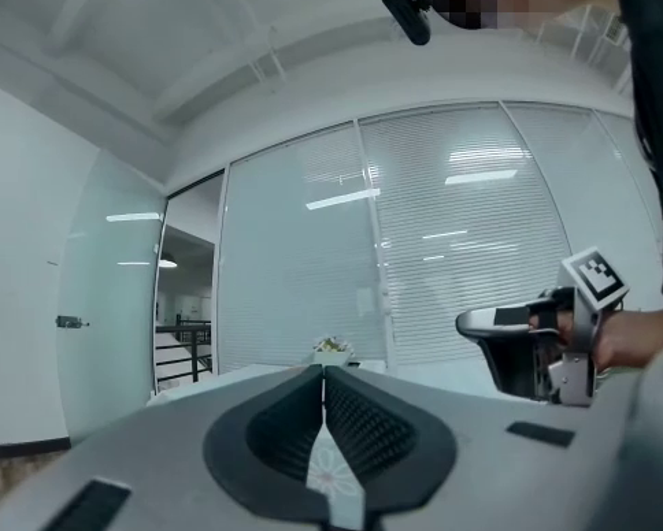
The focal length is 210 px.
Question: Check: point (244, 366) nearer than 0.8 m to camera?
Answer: No.

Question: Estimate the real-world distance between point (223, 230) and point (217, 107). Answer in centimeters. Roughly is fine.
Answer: 187 cm.

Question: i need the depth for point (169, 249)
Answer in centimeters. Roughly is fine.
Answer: 376 cm.

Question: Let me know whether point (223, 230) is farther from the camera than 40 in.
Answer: Yes.

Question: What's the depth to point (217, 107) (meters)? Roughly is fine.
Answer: 1.97 m.

